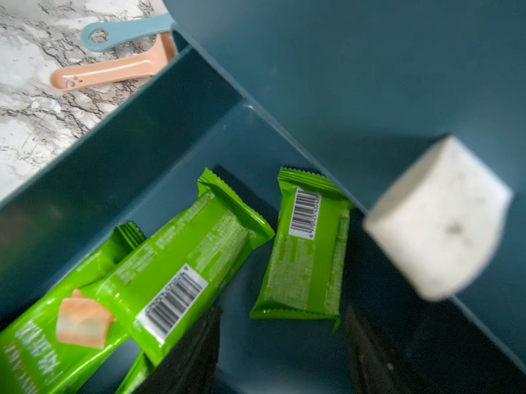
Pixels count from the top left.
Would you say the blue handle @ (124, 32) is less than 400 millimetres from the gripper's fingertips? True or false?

True.

